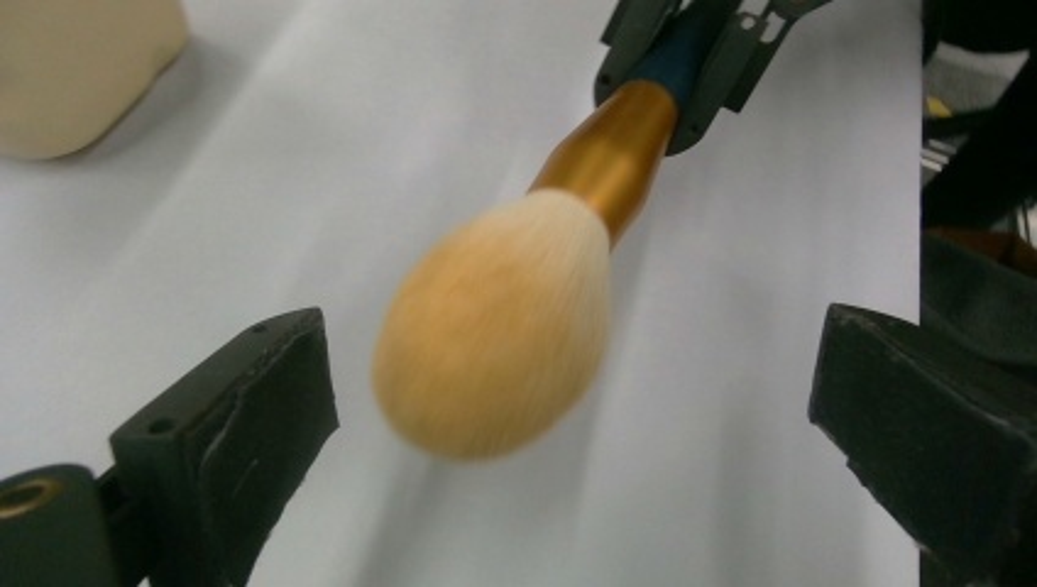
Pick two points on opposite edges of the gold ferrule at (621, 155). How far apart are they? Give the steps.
Real size ≈ 1.8 cm
Endpoints: (579, 126), (652, 176)
Size in pixels = √((652 - 579)² + (176 - 126)²) = 88 px
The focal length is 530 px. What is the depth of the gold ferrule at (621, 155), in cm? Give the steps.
Distance = focal length · real size / size in pixels = 530 · 1.8 / 88 = 10.8 cm
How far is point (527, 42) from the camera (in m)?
0.231
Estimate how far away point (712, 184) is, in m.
0.214
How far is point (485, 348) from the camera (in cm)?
9.4
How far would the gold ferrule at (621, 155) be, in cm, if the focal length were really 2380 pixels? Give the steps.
Distance = focal length · real size / size in pixels = 2380 · 1.8 / 88 = 48.7 cm
